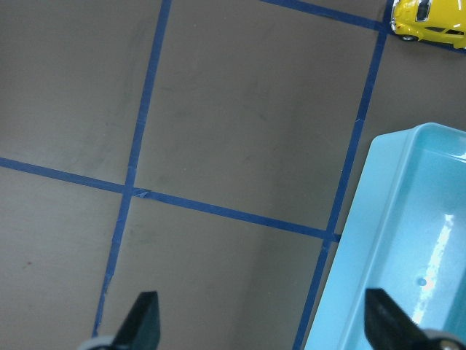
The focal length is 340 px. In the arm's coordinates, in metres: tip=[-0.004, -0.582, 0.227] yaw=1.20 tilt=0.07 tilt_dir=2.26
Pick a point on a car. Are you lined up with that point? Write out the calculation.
Car: at (437, 21)
Going straight down, the gripper lands at: (238, 214)
Offset right in the picture: about 0.203 m
Offset up in the picture: about 0.198 m
Picture right, in the arm's axes = (cos(yaw), sin(yaw)) = (cos(1.20), sin(1.20)) = (0.362, 0.932)
Picture up, in the arm's axes = (-sin(yaw), cos(yaw)) = (-0.932, 0.362)
Move = offset right * picture right + offset up * picture up = 0.203 * (0.362, 0.932) + 0.198 * (-0.932, 0.362) = (-0.111, 0.261) m
New position = tip + move = (-0.004, -0.582) + (-0.111, 0.261) = (-0.115, -0.321) m
Distance to move = sqrt((-0.111)^2 + 0.261^2) = 0.284 m
Lined up (within 0.02 m)? 0.284 >= 0.02, so no
